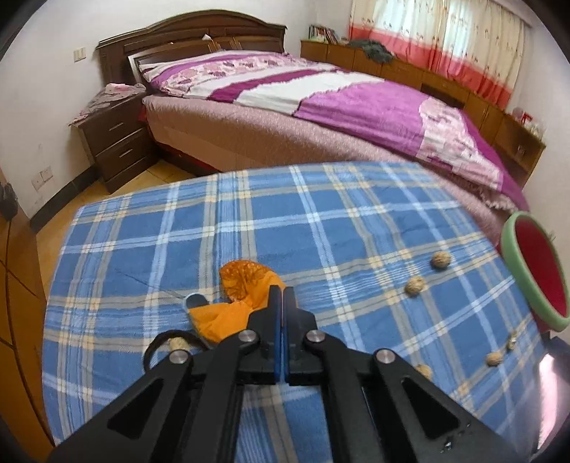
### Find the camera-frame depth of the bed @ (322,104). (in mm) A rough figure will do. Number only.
666

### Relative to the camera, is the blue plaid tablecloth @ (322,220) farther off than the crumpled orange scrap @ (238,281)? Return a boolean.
True

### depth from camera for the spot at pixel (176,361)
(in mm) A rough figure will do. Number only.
60

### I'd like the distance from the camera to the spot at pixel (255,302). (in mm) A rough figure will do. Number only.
144

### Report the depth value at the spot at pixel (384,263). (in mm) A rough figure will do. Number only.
194

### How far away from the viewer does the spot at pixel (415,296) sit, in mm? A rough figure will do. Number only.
171

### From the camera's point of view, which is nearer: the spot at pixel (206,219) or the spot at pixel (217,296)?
spot at pixel (217,296)

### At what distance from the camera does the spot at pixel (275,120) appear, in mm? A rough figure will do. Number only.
688

